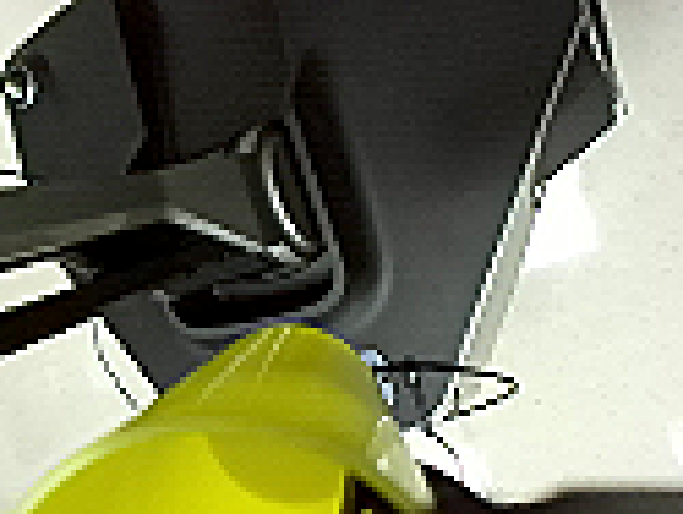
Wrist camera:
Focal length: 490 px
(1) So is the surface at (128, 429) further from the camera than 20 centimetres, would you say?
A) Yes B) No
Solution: B
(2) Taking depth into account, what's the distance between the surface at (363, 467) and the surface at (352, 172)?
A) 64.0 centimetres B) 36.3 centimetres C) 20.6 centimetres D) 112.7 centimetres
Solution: B
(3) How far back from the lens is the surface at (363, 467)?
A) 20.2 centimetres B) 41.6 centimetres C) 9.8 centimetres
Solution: C
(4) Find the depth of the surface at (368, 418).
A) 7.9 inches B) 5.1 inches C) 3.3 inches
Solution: B
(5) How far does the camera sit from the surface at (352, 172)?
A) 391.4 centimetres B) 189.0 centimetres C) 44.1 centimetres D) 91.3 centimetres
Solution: C
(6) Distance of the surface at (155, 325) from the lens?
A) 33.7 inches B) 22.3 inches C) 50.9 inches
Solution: B
